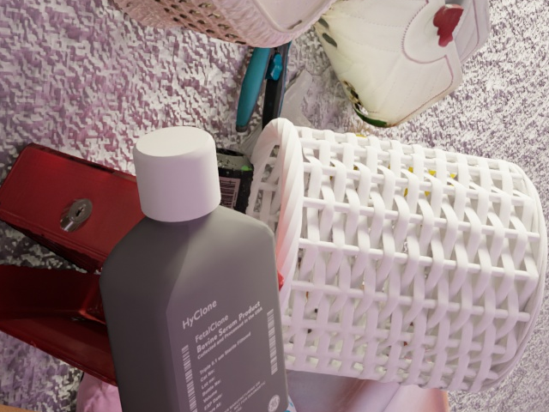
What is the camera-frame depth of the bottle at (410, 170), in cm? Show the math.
Edges: (353, 134), (457, 179)
Physical span across the line of sight ≈ 10.8 cm
Span in the image = √((457 - 353)² + (179 - 134)²) = 113 px
Focal length ≈ 790 px
Depth = focal length × physical span / span in the image = 790 × 10.8 / 113 = 75.5 cm
